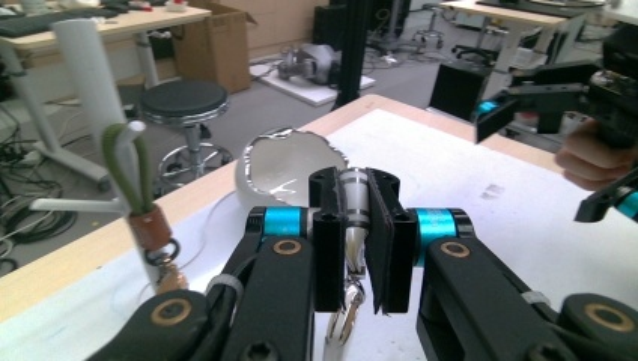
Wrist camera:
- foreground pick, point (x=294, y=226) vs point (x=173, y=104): Point (x=294, y=226)
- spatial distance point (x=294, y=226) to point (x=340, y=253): 1.3 cm
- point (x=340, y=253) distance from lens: 8.0 cm
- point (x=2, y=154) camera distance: 150.2 cm
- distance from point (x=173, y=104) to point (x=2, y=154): 104.3 cm
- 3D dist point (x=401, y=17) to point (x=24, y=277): 413.9 cm
